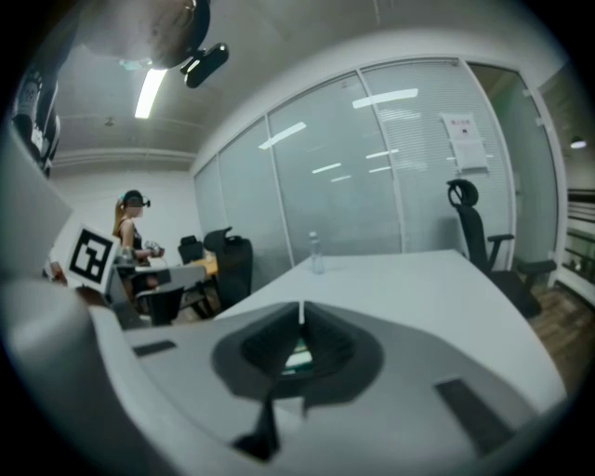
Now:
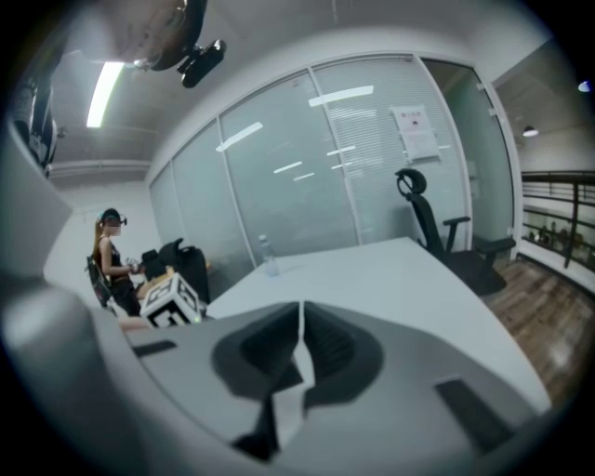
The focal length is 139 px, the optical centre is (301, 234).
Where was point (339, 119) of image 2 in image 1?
[389, 122]
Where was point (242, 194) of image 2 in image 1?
[286, 191]
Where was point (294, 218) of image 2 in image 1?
[337, 219]
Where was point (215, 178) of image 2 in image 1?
[260, 173]
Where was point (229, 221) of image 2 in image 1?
[271, 216]
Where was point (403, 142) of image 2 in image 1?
[453, 151]
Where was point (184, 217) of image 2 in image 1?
[226, 208]
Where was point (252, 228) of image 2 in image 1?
[295, 225]
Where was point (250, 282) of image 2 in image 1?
[293, 277]
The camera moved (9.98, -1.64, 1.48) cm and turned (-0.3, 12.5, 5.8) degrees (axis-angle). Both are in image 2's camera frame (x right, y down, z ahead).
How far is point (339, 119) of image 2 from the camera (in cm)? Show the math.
Match in image 1: (389, 122)
Lens distortion: too large to triangulate
Depth ≈ 90.7 cm
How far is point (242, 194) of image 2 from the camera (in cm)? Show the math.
Match in image 1: (286, 191)
Lens distortion: small
Without the rotation = (286, 191) rotated by (0.3, -12.5, -5.8) degrees = (249, 191)
Shift in x = 249 - 242 = 7 px, too small to triangulate
Depth ≈ 129.7 cm
